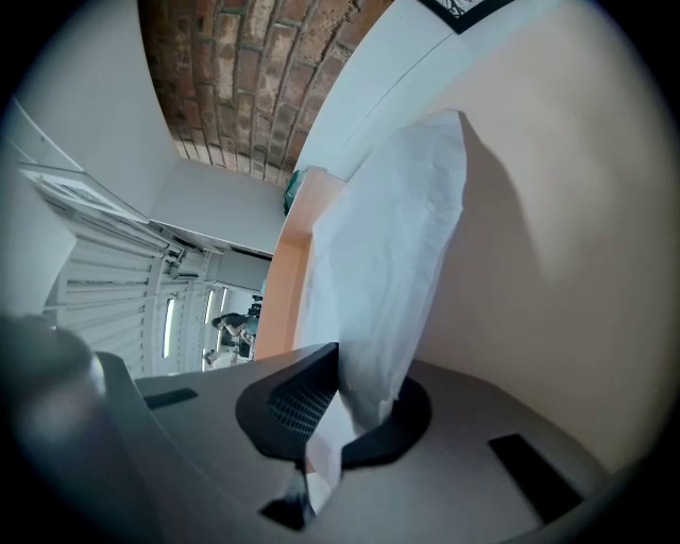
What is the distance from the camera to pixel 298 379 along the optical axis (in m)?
0.066

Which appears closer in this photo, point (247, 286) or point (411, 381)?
point (411, 381)

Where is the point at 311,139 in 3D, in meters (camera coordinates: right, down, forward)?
(-0.065, -0.293, 0.309)

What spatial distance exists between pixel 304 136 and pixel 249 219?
30.0 cm

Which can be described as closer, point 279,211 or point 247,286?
point 279,211

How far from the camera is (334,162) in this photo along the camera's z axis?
355mm

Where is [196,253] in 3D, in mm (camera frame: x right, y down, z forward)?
(-3141, -322, 2817)

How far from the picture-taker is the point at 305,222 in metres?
0.250

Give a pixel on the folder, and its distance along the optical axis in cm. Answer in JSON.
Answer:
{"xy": [283, 275], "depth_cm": 29.3}

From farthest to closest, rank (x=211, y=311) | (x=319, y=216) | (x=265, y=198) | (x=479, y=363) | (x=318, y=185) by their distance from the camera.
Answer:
(x=211, y=311), (x=265, y=198), (x=319, y=216), (x=318, y=185), (x=479, y=363)

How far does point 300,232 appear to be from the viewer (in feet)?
0.897

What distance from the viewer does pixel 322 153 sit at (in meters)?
0.342

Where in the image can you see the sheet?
[394, 244]

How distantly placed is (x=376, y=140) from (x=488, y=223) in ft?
0.595

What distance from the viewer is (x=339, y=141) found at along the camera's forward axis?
0.975 feet

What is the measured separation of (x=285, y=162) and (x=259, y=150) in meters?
0.095

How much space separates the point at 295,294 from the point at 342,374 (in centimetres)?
20.3

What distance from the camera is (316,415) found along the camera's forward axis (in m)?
0.079

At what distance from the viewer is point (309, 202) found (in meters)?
0.209
